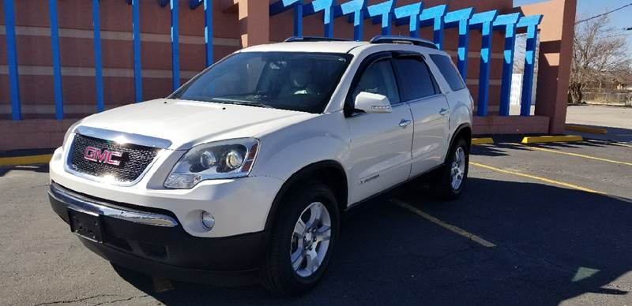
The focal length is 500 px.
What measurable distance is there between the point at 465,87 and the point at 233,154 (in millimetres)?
4235

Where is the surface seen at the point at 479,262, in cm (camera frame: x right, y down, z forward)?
(139, 93, 425)

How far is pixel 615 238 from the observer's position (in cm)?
502

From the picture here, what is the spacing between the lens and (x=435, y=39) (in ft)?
41.7

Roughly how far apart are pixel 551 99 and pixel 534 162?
5792 millimetres

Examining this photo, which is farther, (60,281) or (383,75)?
(383,75)

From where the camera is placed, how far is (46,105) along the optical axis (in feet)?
37.1

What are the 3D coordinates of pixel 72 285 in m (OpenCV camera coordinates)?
(-1.74, 0.95, 3.56)

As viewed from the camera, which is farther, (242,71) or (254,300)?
(242,71)

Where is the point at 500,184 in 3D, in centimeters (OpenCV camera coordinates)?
(269, 47, 728)

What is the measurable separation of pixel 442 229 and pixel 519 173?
387cm

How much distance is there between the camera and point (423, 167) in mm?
5191

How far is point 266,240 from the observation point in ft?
9.96

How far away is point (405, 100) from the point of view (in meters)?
4.76

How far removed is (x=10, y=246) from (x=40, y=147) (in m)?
5.38

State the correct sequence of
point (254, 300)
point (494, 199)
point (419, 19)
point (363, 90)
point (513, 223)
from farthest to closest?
point (419, 19) → point (494, 199) → point (513, 223) → point (363, 90) → point (254, 300)

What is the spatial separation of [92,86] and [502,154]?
9.26 m

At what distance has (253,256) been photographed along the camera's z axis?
3.00 m

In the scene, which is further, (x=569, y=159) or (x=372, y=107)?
(x=569, y=159)

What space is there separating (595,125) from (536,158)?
11.8 meters

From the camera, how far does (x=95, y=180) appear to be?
10.2 ft

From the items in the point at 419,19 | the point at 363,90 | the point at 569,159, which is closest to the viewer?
the point at 363,90

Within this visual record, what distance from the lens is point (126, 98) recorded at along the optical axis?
12.0 metres
